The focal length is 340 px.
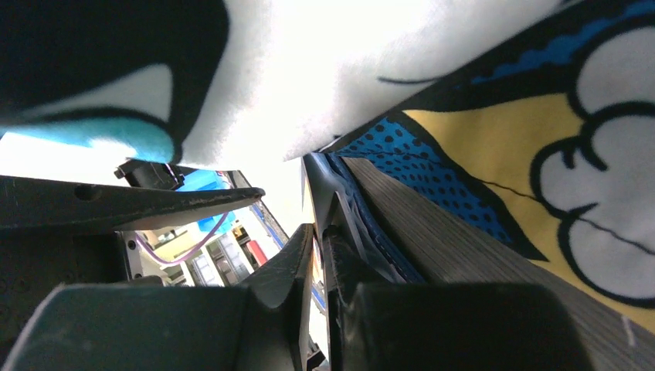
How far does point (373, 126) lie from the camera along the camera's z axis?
0.080m

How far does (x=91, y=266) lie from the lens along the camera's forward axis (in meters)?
0.170

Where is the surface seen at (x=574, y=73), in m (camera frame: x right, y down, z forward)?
(0.032, -0.015, 0.043)

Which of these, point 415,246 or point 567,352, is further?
point 415,246

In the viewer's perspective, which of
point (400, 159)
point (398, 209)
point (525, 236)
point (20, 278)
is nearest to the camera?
point (525, 236)

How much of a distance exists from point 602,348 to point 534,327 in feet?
0.172

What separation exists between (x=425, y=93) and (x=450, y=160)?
0.049 ft

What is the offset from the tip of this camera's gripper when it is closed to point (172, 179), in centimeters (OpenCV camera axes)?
(-24.2, -3.4, 39.2)

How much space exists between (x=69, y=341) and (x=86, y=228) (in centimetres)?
13.5

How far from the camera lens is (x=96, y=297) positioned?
33 mm

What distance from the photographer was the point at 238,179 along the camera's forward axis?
488 mm

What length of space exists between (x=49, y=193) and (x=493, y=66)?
16.1 cm

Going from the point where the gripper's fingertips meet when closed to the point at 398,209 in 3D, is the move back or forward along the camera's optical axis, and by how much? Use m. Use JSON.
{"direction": "back", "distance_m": 0.039}

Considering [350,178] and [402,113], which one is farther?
[350,178]

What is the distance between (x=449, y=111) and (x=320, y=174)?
0.083 meters

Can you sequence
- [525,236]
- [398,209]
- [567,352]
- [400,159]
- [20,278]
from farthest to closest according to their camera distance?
[20,278] > [398,209] > [400,159] > [525,236] > [567,352]

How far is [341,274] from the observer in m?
0.086

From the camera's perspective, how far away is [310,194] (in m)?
0.159

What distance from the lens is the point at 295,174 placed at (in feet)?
0.655

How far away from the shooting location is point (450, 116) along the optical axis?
0.207ft

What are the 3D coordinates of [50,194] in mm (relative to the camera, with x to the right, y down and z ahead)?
(-110, 2, 133)

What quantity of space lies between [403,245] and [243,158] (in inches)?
2.54

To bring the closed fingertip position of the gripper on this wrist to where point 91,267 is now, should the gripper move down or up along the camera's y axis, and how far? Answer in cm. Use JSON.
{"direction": "down", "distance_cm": 2.2}

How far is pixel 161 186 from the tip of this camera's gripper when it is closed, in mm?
454

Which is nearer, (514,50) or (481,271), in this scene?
(514,50)

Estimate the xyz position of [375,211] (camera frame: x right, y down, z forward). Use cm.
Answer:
(2.0, 0.8, 12.7)

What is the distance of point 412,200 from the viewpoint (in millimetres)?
100
